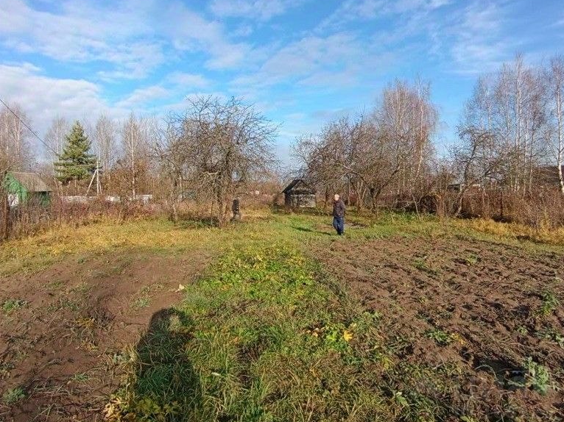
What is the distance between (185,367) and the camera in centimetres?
395

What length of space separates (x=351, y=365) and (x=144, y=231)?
13188mm

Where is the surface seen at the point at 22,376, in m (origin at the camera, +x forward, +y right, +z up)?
(3.72, -2.62, -1.67)

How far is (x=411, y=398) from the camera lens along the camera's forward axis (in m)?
3.55

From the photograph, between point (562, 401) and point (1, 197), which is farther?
point (1, 197)

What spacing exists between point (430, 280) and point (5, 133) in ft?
145

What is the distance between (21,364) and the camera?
396 cm

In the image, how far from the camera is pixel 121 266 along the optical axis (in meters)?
8.27

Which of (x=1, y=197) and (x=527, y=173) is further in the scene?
(x=527, y=173)

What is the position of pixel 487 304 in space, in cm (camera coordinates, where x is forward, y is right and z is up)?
(626, 323, -147)

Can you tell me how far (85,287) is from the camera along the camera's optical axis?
667cm

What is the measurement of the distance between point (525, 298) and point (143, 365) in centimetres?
611

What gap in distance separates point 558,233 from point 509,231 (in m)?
1.55

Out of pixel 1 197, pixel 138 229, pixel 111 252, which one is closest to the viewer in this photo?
pixel 111 252

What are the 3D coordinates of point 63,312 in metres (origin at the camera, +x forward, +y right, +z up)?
(5.44, -3.23, -1.50)

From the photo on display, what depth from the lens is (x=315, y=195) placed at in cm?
2987

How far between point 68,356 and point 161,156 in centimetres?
1370

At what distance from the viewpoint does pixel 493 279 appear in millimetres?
7896

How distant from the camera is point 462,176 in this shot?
67.4 feet

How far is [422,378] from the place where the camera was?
12.6 ft

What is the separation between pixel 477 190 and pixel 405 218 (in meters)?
3.96

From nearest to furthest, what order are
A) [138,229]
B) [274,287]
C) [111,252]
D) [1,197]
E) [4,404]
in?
[4,404] < [274,287] < [111,252] < [1,197] < [138,229]

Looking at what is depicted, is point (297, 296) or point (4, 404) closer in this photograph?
point (4, 404)
